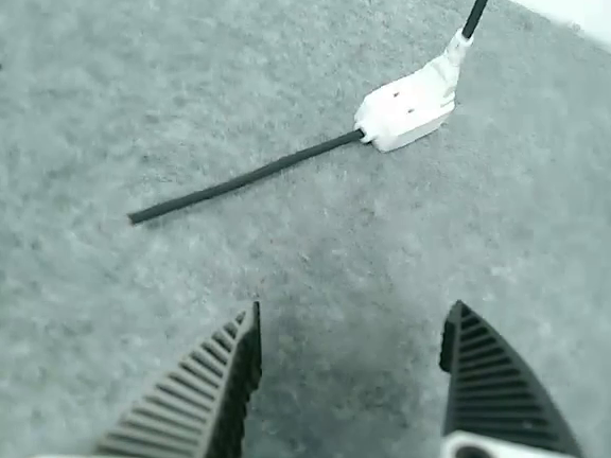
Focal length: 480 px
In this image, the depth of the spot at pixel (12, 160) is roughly 185 mm.
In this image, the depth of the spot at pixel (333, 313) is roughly 195 mm.
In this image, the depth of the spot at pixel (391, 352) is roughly 194 mm.
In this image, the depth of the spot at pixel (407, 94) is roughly 249 mm.
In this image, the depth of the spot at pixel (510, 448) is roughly 73 mm.
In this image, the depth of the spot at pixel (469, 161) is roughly 272 mm.
